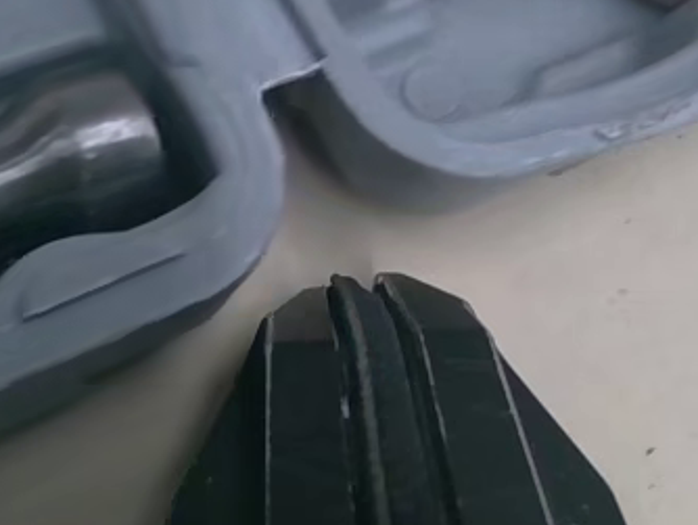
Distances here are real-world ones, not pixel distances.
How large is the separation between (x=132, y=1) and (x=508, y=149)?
46 millimetres

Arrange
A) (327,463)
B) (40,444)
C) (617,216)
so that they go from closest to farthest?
(327,463)
(40,444)
(617,216)

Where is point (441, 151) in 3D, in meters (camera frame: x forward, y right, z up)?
(0.090, 0.010, 0.012)

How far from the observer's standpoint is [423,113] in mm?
103

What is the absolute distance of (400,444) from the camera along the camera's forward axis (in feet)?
0.218

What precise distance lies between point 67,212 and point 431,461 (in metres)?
0.045

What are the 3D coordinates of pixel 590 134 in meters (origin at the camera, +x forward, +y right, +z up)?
(0.096, 0.028, 0.015)

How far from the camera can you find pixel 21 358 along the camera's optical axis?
0.072m

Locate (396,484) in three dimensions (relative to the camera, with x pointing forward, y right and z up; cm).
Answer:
(6.3, 0.4, -1.7)

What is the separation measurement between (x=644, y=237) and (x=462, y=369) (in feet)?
0.167

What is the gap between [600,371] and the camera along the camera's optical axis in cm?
10.5

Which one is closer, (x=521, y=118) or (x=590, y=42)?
(x=521, y=118)

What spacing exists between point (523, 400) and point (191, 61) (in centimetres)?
4.9

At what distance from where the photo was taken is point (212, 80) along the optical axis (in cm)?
8.6

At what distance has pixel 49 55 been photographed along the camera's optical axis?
0.092m

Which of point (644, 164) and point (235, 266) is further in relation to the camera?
point (644, 164)

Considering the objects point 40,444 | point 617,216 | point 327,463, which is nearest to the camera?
point 327,463

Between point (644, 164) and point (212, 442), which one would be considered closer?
point (212, 442)

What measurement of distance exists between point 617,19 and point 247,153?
0.063 meters

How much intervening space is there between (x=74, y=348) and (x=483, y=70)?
64 mm

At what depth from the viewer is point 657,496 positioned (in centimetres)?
10.1

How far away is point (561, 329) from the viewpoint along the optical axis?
106 mm

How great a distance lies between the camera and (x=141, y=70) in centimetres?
9.1
